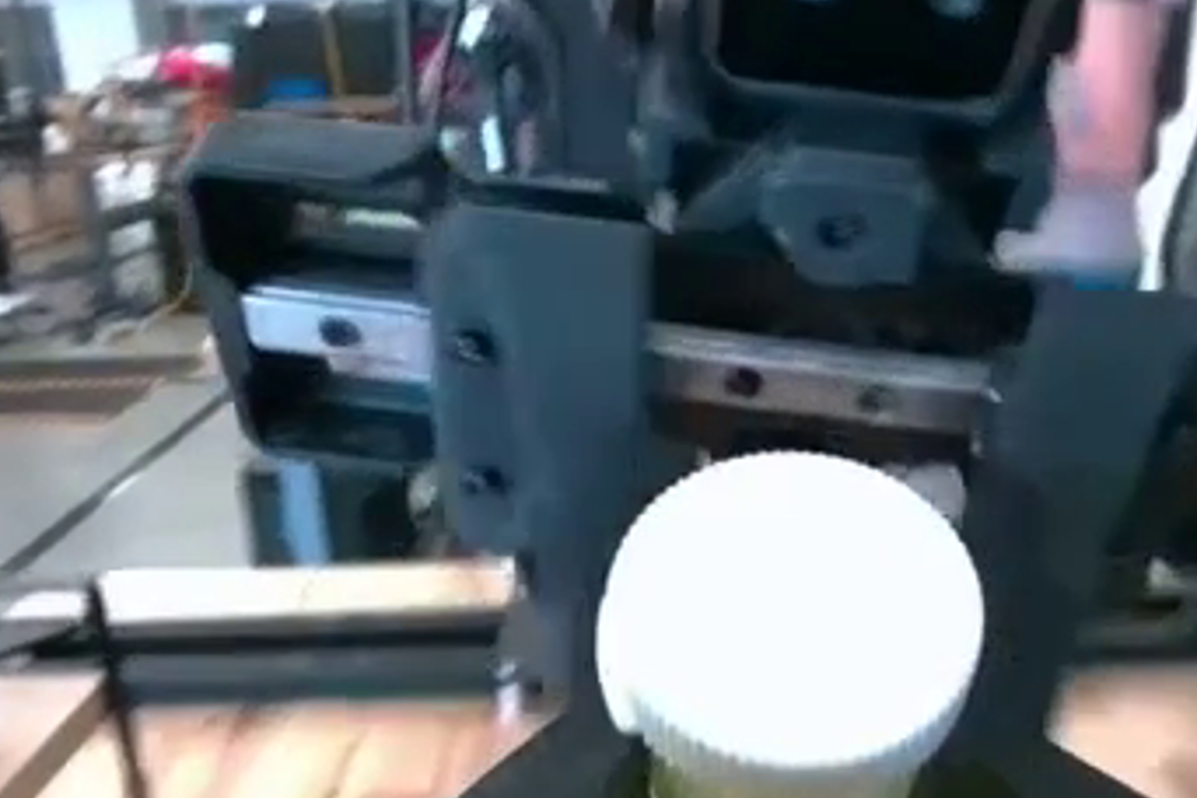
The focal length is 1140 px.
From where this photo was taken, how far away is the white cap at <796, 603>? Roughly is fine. approx. 9 cm
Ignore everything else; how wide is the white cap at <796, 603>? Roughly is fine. approx. 3 cm
